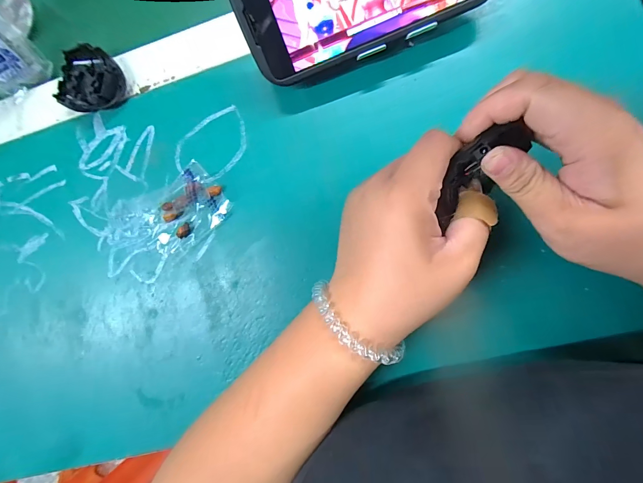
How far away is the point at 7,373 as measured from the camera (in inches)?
11.76

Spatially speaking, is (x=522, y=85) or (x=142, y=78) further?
(x=142, y=78)

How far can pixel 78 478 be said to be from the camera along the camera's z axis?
1031mm

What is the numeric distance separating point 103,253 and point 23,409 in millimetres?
169

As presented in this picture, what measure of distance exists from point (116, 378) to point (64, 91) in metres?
0.253

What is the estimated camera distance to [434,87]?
248 mm

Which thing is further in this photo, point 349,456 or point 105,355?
point 105,355

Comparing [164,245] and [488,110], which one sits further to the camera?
[164,245]

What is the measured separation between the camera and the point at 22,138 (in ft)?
0.957

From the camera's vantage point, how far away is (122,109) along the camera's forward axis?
0.283m

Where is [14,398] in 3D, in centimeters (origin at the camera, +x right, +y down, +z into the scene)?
(-28.3, 14.4, 29.8)

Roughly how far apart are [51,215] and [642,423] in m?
0.436

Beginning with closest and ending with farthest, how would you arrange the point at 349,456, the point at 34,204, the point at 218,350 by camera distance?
the point at 349,456, the point at 218,350, the point at 34,204

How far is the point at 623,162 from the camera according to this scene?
13.7cm

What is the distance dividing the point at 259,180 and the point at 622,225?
225 mm

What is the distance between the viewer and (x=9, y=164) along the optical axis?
0.989 feet

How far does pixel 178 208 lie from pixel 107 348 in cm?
14.0

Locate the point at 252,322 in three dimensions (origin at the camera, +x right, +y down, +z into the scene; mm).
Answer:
(-56, 67, 265)

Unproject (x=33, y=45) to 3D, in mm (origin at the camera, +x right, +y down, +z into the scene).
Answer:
(-252, -172, 283)

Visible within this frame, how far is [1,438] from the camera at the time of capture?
1.020 feet

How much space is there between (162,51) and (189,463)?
1.057ft

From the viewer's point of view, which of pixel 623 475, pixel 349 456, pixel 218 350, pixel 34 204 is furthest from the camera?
pixel 34 204

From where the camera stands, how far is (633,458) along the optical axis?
0.460 ft
